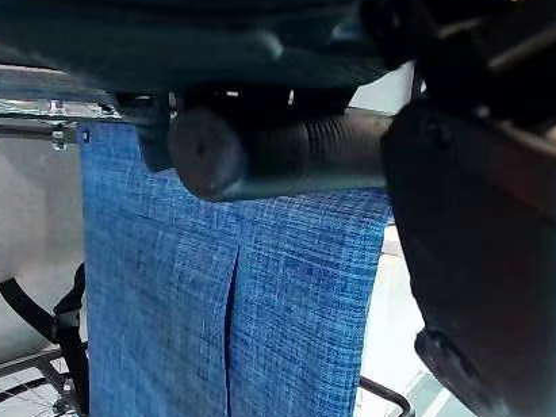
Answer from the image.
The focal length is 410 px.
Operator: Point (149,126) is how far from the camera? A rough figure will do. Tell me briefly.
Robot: The depth of point (149,126) is 0.12 m.
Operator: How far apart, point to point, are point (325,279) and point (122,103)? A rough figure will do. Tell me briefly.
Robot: The Euclidean distance from point (325,279) to point (122,103) measures 0.16 m.
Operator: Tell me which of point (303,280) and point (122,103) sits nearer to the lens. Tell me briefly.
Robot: Weighing point (303,280) against point (122,103) for camera distance, the nearer is point (122,103).
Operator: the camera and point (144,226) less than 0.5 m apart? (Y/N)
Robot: Y
